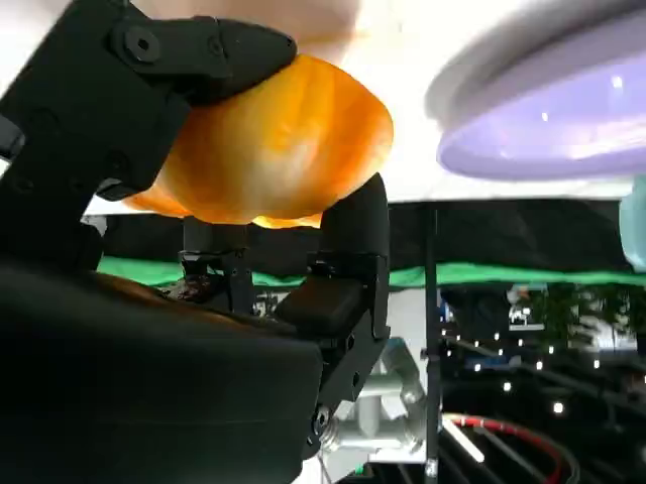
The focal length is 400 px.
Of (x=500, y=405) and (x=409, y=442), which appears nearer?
(x=409, y=442)

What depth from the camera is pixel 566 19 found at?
0.137 m

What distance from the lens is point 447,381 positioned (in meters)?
5.802

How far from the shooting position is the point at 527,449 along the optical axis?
15.830 ft

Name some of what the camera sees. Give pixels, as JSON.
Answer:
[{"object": "bread", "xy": [274, 140]}]

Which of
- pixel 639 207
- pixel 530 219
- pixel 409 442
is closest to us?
pixel 639 207

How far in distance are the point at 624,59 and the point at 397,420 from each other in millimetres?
1695

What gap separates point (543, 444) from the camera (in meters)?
4.838

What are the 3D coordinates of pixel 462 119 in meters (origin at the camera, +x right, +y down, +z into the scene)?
(0.063, -0.057, 0.177)

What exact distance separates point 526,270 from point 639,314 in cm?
378.1

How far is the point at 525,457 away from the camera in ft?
15.153

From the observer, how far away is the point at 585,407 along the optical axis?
4.728 m

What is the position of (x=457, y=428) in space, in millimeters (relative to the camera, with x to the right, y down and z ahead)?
(1884, 2564, 5509)

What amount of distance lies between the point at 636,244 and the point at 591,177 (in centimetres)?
13.7

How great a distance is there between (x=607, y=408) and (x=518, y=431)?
106.7 cm

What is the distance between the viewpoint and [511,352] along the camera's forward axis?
5316mm

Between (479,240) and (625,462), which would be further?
(625,462)

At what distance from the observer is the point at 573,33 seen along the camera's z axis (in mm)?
145
